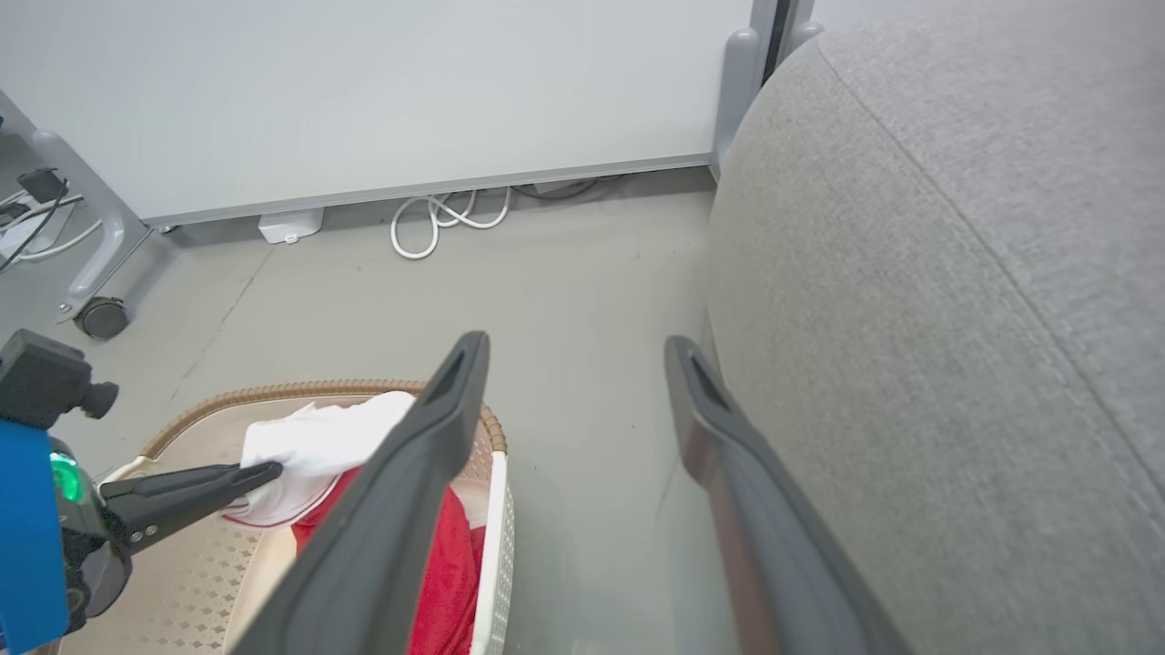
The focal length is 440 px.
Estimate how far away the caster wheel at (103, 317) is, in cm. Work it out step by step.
Physical span ≈ 6.8 cm
Endpoints: (87, 335), (120, 300)
Span in the image = sqrt((120 - 87)^2 + (335 - 300)^2) = 48 px
Depth = focal length * physical span / span in the image = 440 * 6.8 / 48 = 62.3 cm
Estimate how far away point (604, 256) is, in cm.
67.6
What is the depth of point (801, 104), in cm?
25.8
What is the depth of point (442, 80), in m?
0.574
